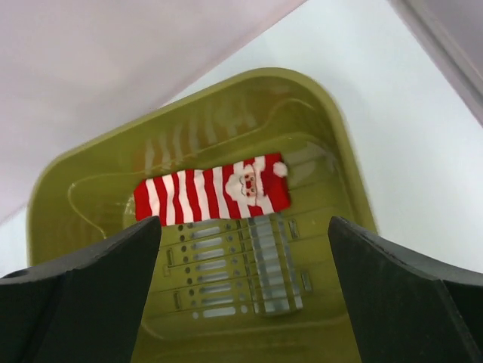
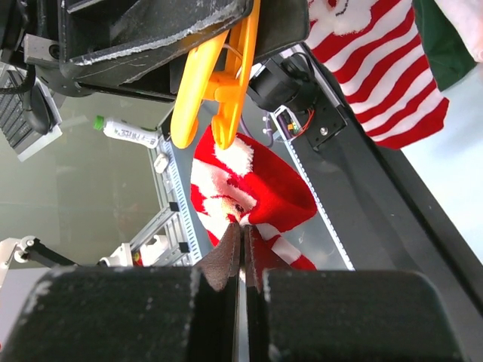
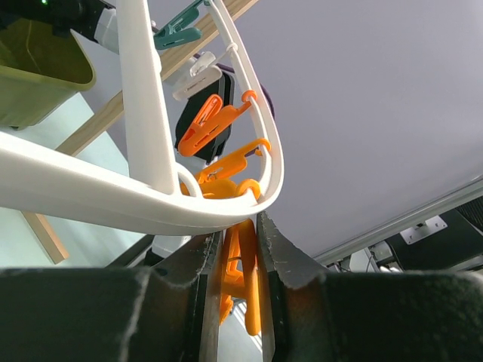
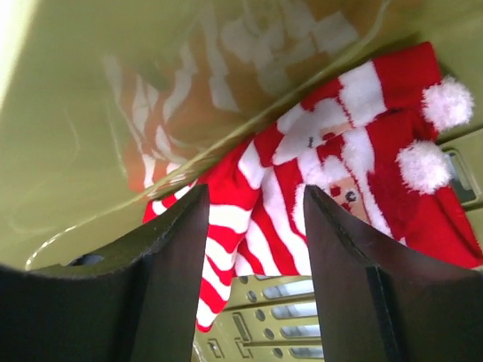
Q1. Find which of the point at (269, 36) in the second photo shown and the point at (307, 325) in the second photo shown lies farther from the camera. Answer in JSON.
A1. {"answer": "point at (269, 36) in the second photo shown"}

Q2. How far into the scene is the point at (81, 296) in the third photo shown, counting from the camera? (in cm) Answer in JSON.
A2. {"answer_cm": 3.2}

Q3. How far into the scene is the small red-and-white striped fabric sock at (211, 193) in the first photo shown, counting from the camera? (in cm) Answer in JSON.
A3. {"answer_cm": 38.5}

